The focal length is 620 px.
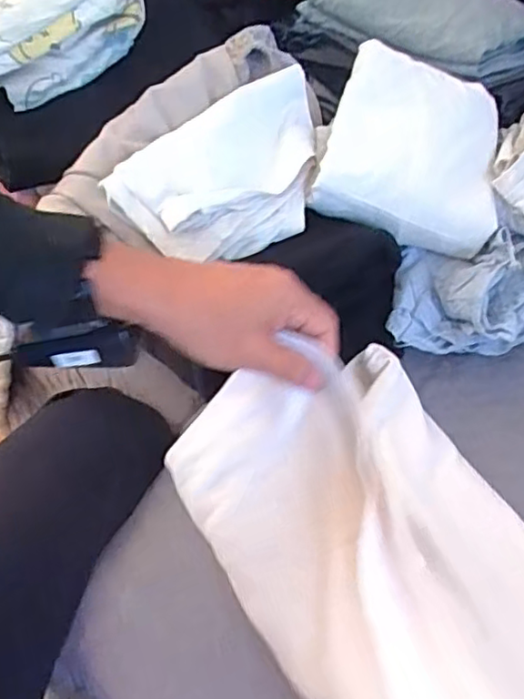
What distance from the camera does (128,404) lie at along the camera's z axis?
561 millimetres

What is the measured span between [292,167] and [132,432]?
27.1 cm

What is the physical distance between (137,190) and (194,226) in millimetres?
51

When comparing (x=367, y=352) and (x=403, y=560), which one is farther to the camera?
(x=367, y=352)

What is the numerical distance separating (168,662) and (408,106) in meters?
0.490

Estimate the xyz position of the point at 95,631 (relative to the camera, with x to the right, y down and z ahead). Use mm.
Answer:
(-125, 212, 472)

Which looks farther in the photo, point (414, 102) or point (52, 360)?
point (414, 102)

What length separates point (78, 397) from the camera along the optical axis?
0.557 meters

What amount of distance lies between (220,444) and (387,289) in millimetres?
233

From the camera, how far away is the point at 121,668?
1.502 feet

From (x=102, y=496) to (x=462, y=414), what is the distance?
0.325 m

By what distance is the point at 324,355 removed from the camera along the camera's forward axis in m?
0.393

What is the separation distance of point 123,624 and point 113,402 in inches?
7.24

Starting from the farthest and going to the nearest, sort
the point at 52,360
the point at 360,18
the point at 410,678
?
the point at 360,18 → the point at 52,360 → the point at 410,678

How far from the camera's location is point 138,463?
532 millimetres

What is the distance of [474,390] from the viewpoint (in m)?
0.577

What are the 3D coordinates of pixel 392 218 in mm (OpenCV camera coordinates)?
(116, -116, 552)

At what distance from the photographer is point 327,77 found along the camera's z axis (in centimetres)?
67.6

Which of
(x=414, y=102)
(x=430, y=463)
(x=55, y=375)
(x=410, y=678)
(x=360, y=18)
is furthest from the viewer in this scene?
(x=55, y=375)

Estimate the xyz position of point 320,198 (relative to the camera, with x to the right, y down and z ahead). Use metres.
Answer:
(0.052, -0.132, 0.547)

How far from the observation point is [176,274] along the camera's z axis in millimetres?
349

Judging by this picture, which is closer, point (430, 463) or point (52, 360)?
point (52, 360)

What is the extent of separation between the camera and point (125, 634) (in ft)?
1.528
